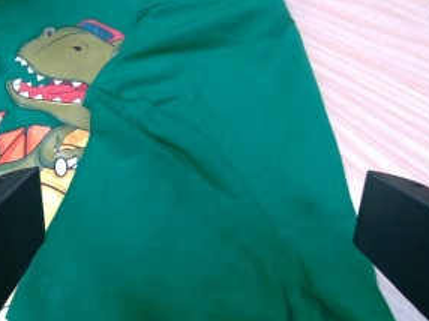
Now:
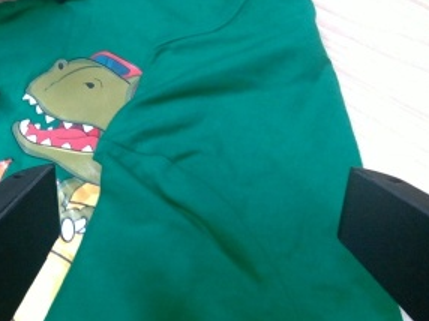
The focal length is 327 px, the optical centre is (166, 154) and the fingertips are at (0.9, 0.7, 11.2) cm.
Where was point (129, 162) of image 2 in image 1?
[116, 107]
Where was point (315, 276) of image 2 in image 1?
[284, 192]
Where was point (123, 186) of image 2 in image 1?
[111, 124]
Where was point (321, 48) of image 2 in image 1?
[285, 9]
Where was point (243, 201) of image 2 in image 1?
[220, 136]
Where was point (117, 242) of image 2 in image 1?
[107, 174]
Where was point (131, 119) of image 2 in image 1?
[117, 71]
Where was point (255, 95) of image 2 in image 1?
[228, 50]
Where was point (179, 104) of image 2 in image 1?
[159, 58]
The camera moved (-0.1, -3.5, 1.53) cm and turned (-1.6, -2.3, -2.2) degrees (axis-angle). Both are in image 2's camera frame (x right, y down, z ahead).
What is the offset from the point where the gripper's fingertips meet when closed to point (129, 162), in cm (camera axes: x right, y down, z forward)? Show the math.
Match in image 1: (116, 107)
Lens distortion: small
With the camera's turn undone = (116, 107) rotated by (1.6, 2.3, 2.2) degrees = (131, 96)
Shift in y = 96 − 162 = -66 px
Pixels from centre = 96 − 154 = -58 px
Depth = (focal length × move down − pixels from centre × move ahead) ÷ shift = (327 × (-3.5) − (-58) × 1.53) ÷ (-66) = (-1144.5 − (-88.74)) ÷ (-66) = -1055.76 ÷ (-66) = 16.0 cm
Right of the camera = (x − centre x) × depth ÷ focal length = (129 − 166) × 16.0 ÷ 327 = -1.8 cm
Down from the camera = (y − centre y) × depth ÷ focal length = (162 − 154) × 16.0 ÷ 327 = 0.4 cm
From the fingertips = (right, down, depth) − fingertips = (-1.8, 0.4, 16.0) − (0.9, 0.7, 11.2) = (-2.7, -0.3, 4.8) cm
Would closing now pinch that exact spot? no
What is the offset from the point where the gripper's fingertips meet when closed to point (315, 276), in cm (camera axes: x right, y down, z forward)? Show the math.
Match in image 1: (284, 192)
Lens distortion: small
With the camera's turn undone = (284, 192) rotated by (1.6, 2.3, 2.2) degrees = (297, 188)
Shift in y = 188 − 276 = -88 px
Pixels from centre = 188 − 154 = 34 px
Depth = (focal length × move down − pixels from centre × move ahead) ÷ shift = (327 × (-3.5) − 34 × 1.53) ÷ (-88) = (-1144.5 − 52.02) ÷ (-88) = -1196.52 ÷ (-88) = 13.6 cm
Right of the camera = (x − centre x) × depth ÷ focal length = (315 − 166) × 13.6 ÷ 327 = 6.2 cm
Down from the camera = (y − centre y) × depth ÷ focal length = (276 − 154) × 13.6 ÷ 327 = 5.1 cm
From the fingertips = (right, down, depth) − fingertips = (6.2, 5.1, 13.6) − (0.9, 0.7, 11.2) = (5.3, 4.4, 2.4) cm
Would closing now pinch that exact spot? no
